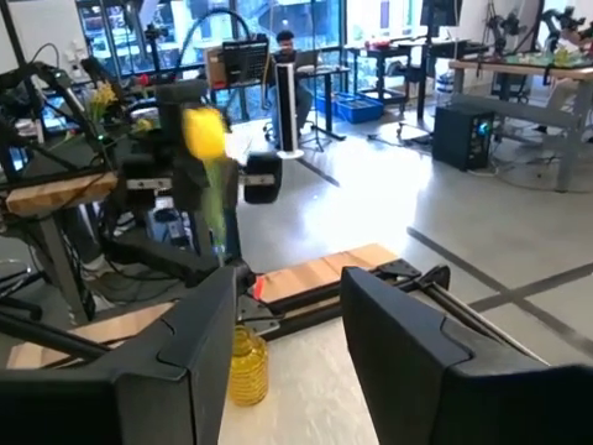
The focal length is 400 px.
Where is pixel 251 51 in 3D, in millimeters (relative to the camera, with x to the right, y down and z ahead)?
(-427, -1601, 3704)

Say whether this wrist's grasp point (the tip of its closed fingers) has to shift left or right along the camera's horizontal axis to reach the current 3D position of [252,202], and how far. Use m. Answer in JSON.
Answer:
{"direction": "left", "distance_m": 0.054}

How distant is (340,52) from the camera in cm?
473.5

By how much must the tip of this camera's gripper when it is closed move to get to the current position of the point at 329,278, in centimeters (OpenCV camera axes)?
(6.2, 9.3, 69.4)

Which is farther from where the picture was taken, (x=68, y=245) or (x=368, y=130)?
(x=368, y=130)

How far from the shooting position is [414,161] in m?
3.693

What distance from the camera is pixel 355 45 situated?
15.693 ft

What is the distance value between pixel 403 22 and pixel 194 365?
5.548 m

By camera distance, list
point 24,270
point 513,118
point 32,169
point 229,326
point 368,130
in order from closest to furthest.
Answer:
1. point 229,326
2. point 32,169
3. point 24,270
4. point 513,118
5. point 368,130

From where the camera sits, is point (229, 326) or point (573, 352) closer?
point (229, 326)

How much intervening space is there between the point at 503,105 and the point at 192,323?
11.789 ft

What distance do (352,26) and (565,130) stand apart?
2773 mm

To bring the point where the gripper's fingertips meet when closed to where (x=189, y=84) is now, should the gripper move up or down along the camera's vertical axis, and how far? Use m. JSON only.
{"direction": "up", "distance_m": 0.181}

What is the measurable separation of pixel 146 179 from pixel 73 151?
1462 millimetres

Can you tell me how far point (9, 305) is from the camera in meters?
2.049

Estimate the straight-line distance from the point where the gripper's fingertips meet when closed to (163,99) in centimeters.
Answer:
42.0

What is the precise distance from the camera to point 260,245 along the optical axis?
8.415 feet

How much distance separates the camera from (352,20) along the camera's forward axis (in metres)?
4.726

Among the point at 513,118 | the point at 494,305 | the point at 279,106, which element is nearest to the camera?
the point at 494,305

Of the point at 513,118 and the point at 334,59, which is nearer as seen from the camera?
the point at 513,118

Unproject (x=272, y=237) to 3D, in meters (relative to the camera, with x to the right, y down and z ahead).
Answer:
(-0.164, 0.100, 2.638)

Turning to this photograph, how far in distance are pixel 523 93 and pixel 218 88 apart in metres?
2.588

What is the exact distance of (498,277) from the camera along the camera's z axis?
2139 mm

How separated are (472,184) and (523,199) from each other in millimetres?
372

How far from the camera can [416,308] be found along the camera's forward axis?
0.081 metres

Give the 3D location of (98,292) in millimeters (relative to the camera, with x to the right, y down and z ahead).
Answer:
(-926, 326, 1794)

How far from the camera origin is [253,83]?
12.475ft
